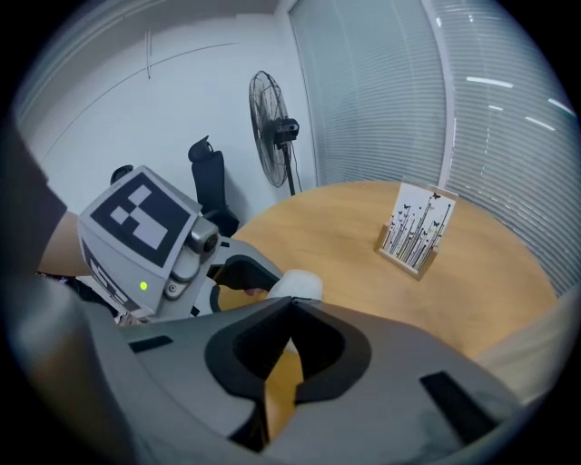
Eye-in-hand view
Input: Depth check: which is nearer the camera, the surface at [382, 137] or the lid at pixel [299, 286]?
Output: lid at pixel [299, 286]
Input: Pick the farther one: the surface at [278, 131] or the surface at [322, 215].
Output: surface at [278, 131]
Input: How much farther from the camera is the surface at [235, 163] than the surface at [380, 297] (cm)? Just the number.
Output: 107.6
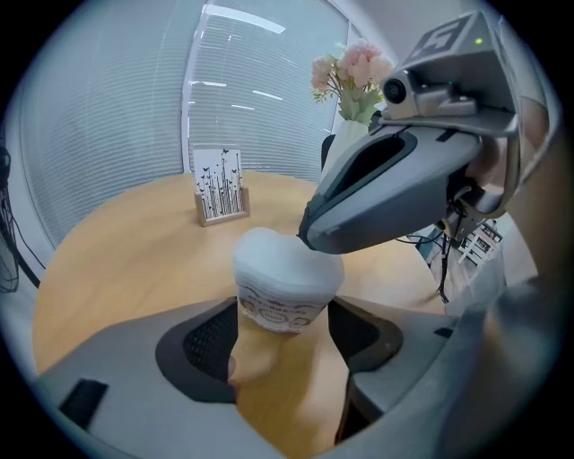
Input: Depth check: which is nearer the camera, the surface at [168, 253] or the white lid at pixel [273, 255]?
Output: white lid at pixel [273, 255]
Input: Pick the farther one: the surface at [331, 276] or the surface at [203, 316].
Output: surface at [331, 276]
Input: How much farther from the camera is the surface at [264, 128] than the surface at [217, 160] (cm)? Just the number.
Output: 50.2
